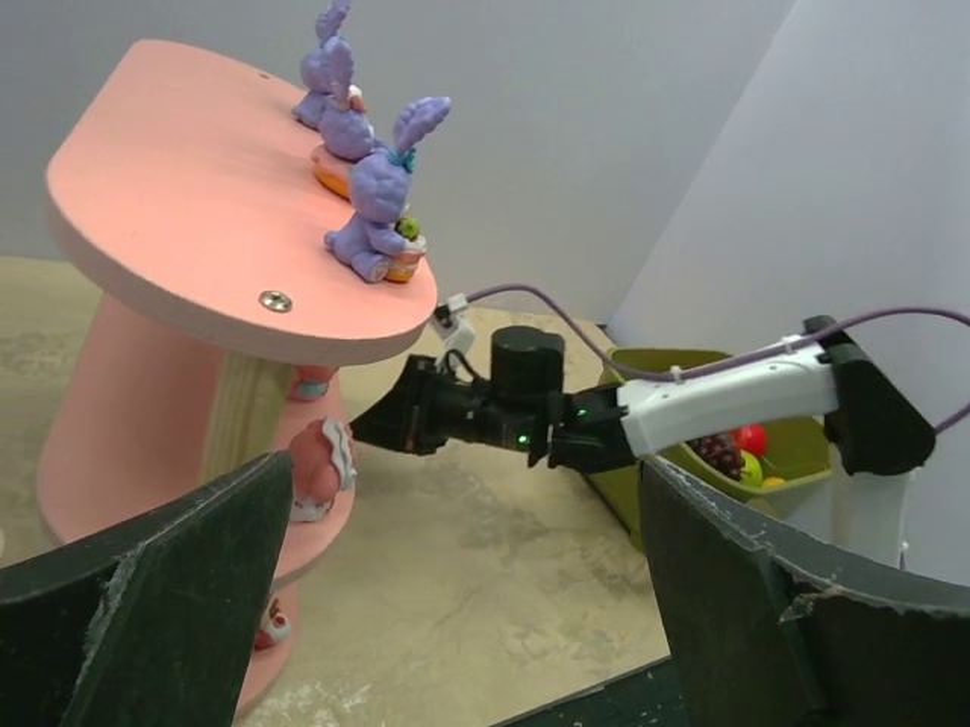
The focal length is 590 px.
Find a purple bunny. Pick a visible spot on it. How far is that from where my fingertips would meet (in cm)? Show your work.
Where the fingertips would meet: at (461, 466), depth ≈ 14.8 cm
Purple bunny: at (369, 241), depth ≈ 28.9 cm
Forward = object depth - fingertip depth = 28.9 - 14.8 = 14.1 cm
Right of the fingertips ≈ -5.3 cm
Down from the fingertips ≈ -8.7 cm
Distance = √(forward² + right² + down²) = √(14.1² + (-5.3)² + (-8.7)²) = 17.4 cm
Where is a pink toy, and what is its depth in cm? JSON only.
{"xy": [322, 450], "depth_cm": 34.4}
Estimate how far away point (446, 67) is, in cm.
84.1
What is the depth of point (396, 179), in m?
0.273
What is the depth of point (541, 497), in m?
0.777
